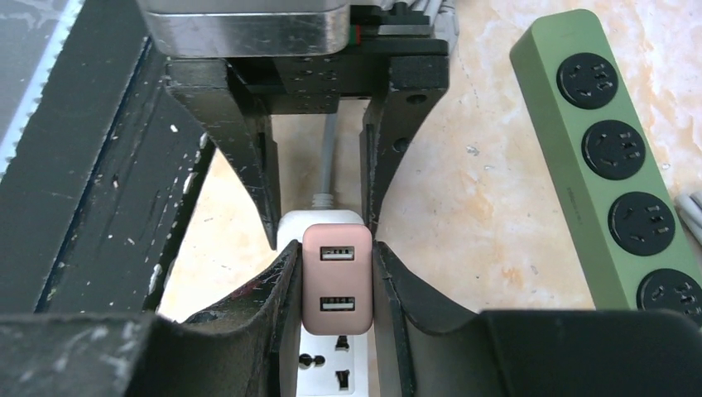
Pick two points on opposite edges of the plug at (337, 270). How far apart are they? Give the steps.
Physical size ≈ 3.9 cm
Opposite edges: (337, 224), (337, 334)
Size in the image = 334 − 224 = 110 px
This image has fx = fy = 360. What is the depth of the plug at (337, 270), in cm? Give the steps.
Distance from the camera = focal length × physical size / size in the image = 360 × 3.9 / 110 = 12.8 cm
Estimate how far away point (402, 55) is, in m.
0.121
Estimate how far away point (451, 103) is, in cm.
24.3
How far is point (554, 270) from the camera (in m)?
0.224
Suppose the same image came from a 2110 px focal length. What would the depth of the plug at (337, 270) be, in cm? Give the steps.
Distance from the camera = focal length × physical size / size in the image = 2110 × 3.9 / 110 = 74.8 cm
